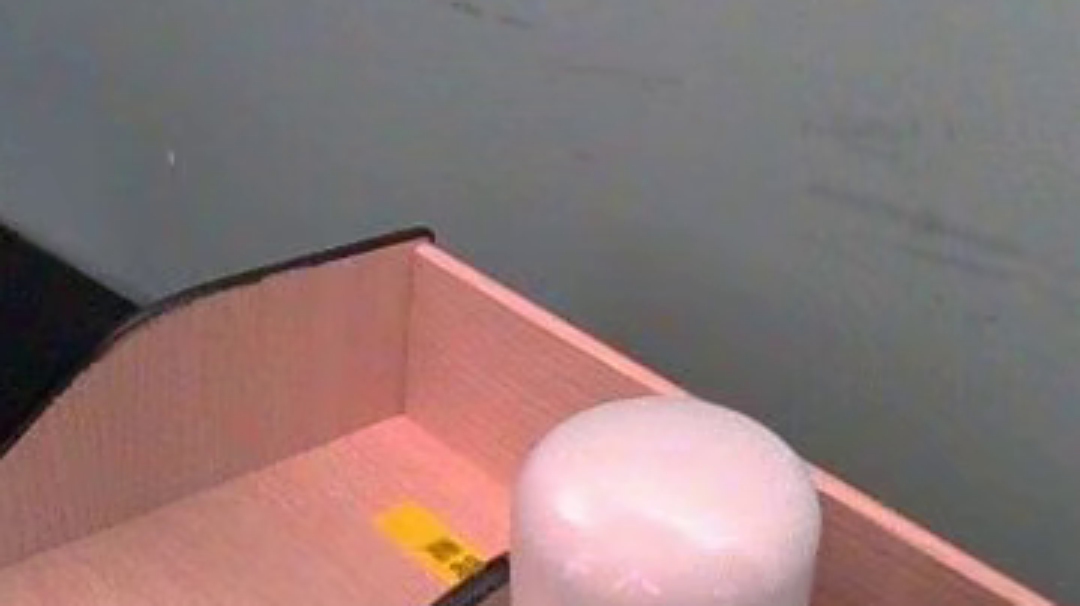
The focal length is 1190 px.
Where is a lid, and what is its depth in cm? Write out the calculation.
Pixel: (664, 514)
Edge pixels: (514, 571), (811, 571)
Apparent size = 811 - 514 = 297 px
Actual size ≈ 3.2 cm
Depth = focal length × actual size / apparent size = 1190 × 3.2 / 297 = 12.8 cm
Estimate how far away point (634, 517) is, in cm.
12.1
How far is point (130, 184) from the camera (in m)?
0.518
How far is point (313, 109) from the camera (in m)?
0.428
